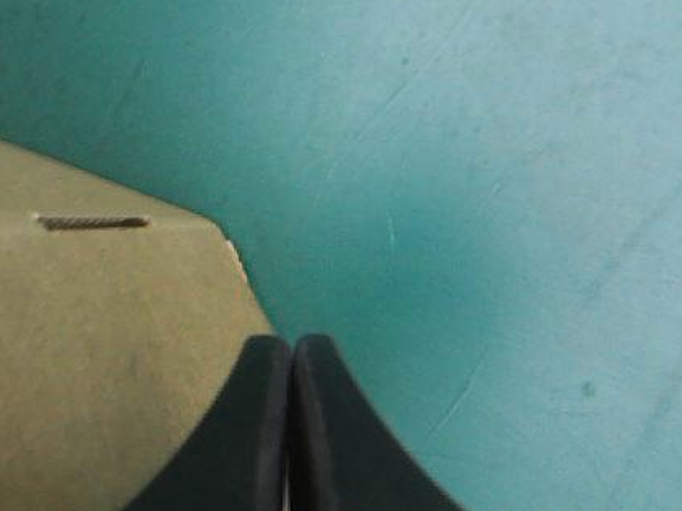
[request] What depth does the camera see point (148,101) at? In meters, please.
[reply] about 0.262m
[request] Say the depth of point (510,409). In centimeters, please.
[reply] about 26.2cm
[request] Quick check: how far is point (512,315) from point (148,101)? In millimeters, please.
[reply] about 137mm
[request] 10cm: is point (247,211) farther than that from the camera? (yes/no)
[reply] yes
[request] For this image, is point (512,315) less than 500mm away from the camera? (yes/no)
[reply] yes
